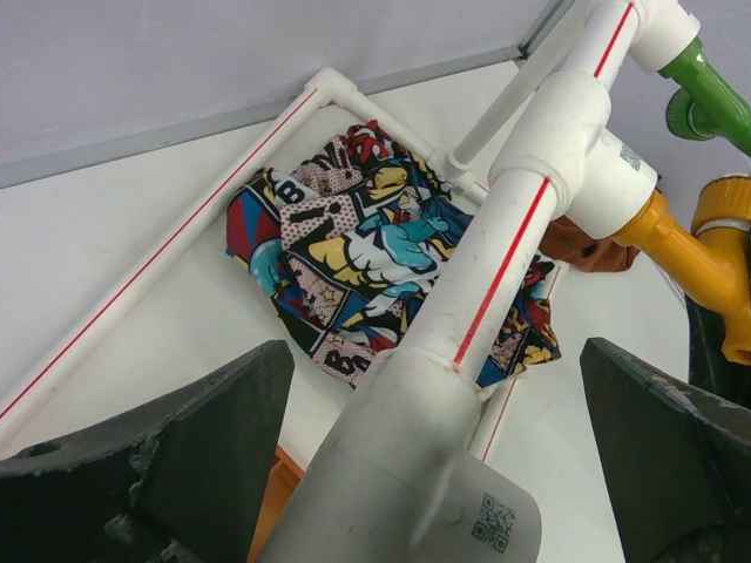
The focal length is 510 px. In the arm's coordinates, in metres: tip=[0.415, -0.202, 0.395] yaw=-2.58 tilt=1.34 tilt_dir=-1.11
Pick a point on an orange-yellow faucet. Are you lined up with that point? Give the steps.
Orange-yellow faucet: pixel (699, 252)
Spot straight below the gripper: (434, 346)
Error right in the picture ≈ 0.129 m
Error up in the picture ≈ 0.060 m
Picture right, in the arm's axes = (cos(yaw), sin(yaw)) = (cos(-2.58), sin(-2.58)) = (-0.846, -0.533)
Picture up, in the arm's axes = (-sin(yaw), cos(yaw)) = (0.533, -0.846)
Move = error right × picture right + error up × picture up = 0.129 × (-0.846, -0.533) + 0.060 × (0.533, -0.846) = (-0.077, -0.120) m
New position = tip + move = (0.415, -0.202) + (-0.077, -0.120) = (0.338, -0.322) m
Length of the move = √((-0.077)² + (-0.120)²) = 0.143 m
Lined up (within 0.02 m)? 0.143 ≥ 0.02, so no
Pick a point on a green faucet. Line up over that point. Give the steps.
Green faucet: pixel (723, 100)
Spot straight below the gripper: (434, 346)
Error right in the picture ≈ 0.194 m
Error up in the picture ≈ 0.182 m
Picture right, in the arm's axes = (cos(yaw), sin(yaw)) = (cos(-2.58), sin(-2.58)) = (-0.846, -0.533)
Picture up, in the arm's axes = (-sin(yaw), cos(yaw)) = (0.533, -0.846)
Move = error right × picture right + error up × picture up = 0.194 × (-0.846, -0.533) + 0.182 × (0.533, -0.846) = (-0.067, -0.257) m
New position = tip + move = (0.415, -0.202) + (-0.067, -0.257) = (0.348, -0.459) m
Length of the move = √((-0.067)² + (-0.257)²) = 0.266 m
Lined up before moving (within 0.02 m)? 0.266 ≥ 0.02, so no
